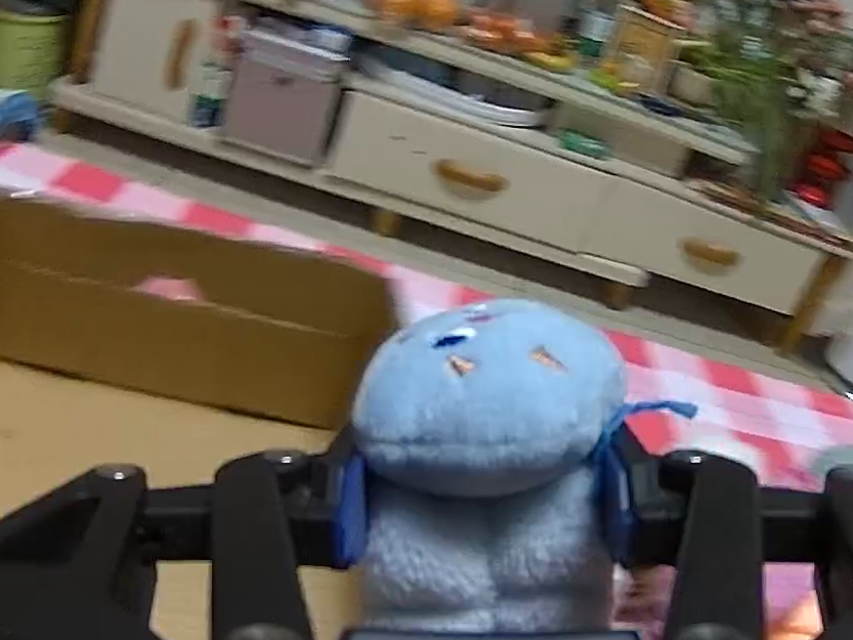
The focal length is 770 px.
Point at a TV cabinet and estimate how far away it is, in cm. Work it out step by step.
Pixel: (497, 160)
Opposite edges: (427, 221), (484, 51)
Apparent span = sqrt((484 - 427)**2 + (221 - 51)**2) = 179 px
True span ~ 33.4 cm
Depth = focal length * true span / apparent span = 770 * 33.4 / 179 = 143.7 cm
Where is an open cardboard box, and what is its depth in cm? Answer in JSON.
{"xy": [10, 345], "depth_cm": 31.3}
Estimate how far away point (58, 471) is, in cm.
28.1
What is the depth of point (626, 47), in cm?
144.3
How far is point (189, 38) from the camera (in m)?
1.302
